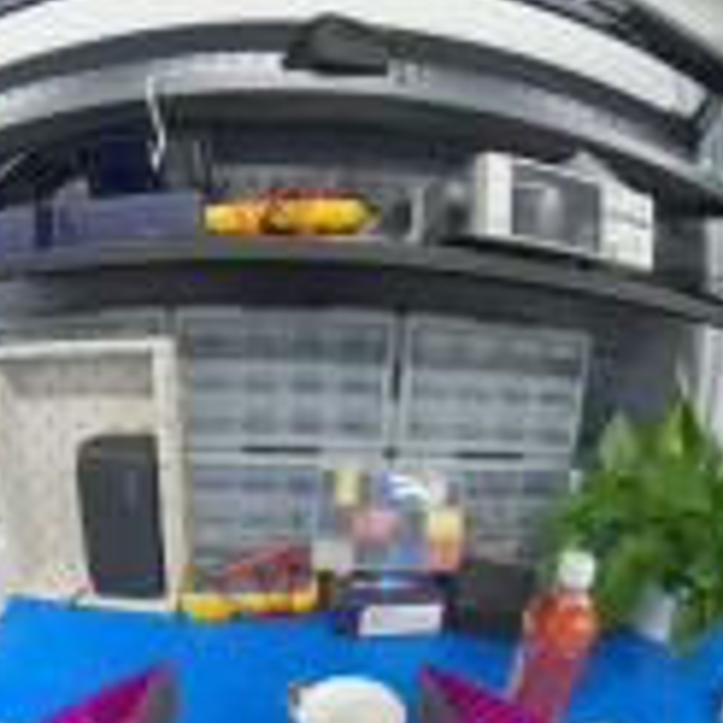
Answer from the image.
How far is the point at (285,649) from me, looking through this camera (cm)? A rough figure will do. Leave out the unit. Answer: 53
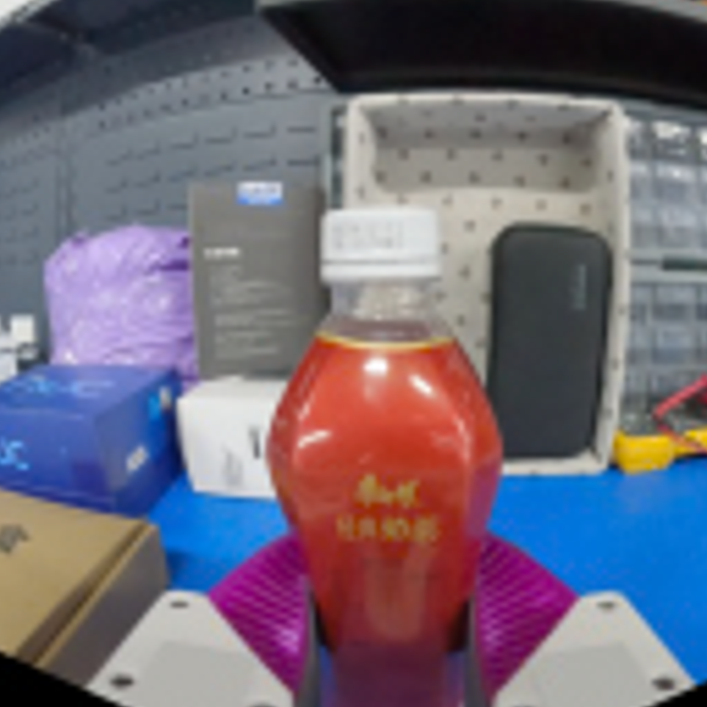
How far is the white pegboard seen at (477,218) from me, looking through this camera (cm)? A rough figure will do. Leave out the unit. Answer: 46
